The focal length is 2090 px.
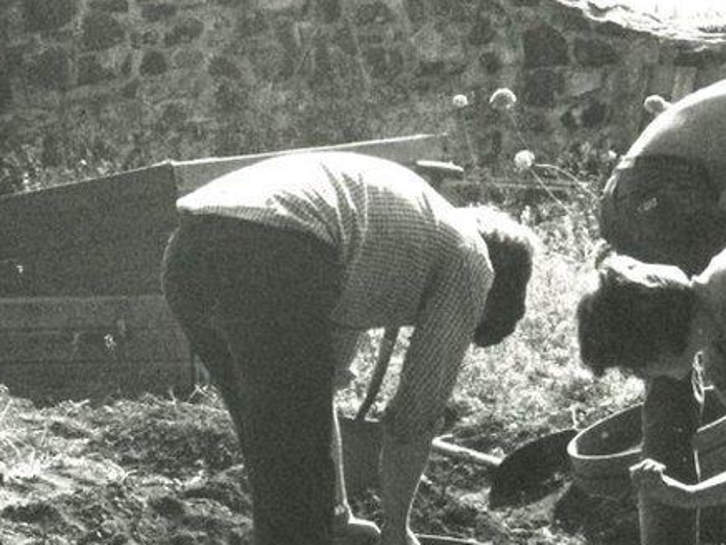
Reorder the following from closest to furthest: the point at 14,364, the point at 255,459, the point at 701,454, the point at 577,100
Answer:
the point at 255,459 < the point at 701,454 < the point at 14,364 < the point at 577,100

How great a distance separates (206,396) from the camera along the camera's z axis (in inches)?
322

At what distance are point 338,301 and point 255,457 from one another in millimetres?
391

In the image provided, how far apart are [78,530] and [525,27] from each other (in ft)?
23.0

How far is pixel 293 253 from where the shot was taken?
4.31 metres

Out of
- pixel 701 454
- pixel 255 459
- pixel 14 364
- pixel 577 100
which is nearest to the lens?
pixel 255 459

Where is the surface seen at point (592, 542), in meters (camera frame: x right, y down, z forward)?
(0.77, 0.91, 7.12)

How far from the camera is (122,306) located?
8.19m

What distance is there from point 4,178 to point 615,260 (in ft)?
29.3

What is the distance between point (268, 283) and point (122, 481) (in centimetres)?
282

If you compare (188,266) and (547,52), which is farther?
(547,52)

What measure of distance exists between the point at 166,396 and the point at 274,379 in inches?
156

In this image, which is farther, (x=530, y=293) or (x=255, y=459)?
(x=530, y=293)

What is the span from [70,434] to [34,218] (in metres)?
1.20

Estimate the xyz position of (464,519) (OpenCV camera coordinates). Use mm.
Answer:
(336, 818, 6967)

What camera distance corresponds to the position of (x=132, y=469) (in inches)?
287

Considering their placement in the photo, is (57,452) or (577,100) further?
(577,100)

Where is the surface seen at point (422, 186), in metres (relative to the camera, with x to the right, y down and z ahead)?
(0.13, -0.19, 4.54)

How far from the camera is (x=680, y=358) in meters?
4.63

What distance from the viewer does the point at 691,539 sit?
243 inches

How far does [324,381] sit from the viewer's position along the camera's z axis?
4.33 m

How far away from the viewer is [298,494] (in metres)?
4.33

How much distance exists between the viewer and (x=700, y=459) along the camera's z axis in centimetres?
665
